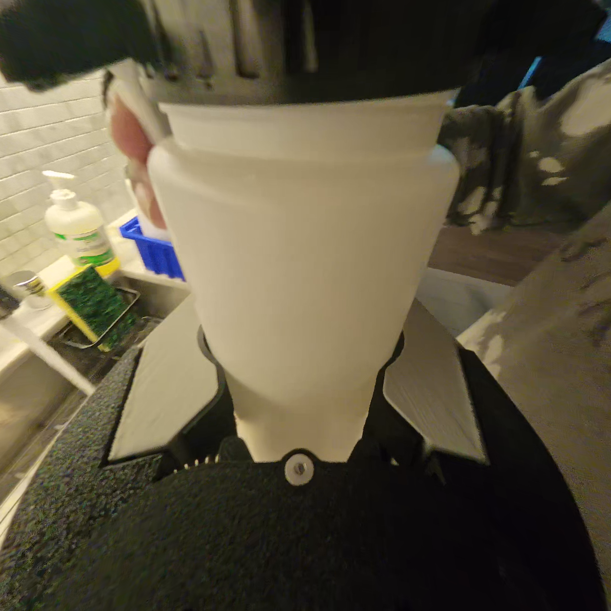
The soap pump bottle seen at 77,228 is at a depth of 46.0 cm.
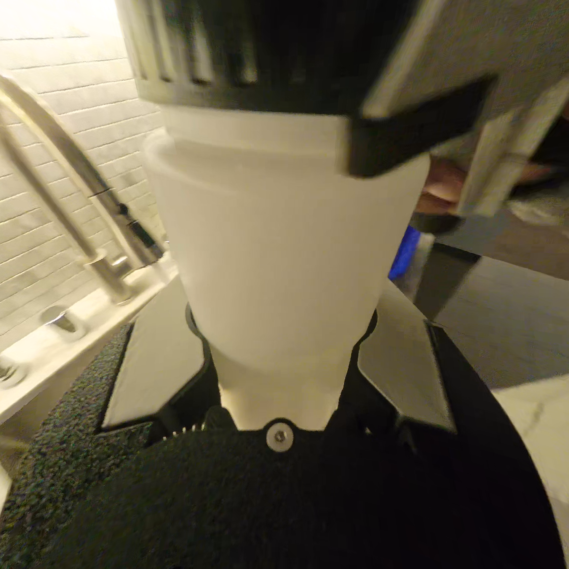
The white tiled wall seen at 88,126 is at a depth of 41.9 cm.
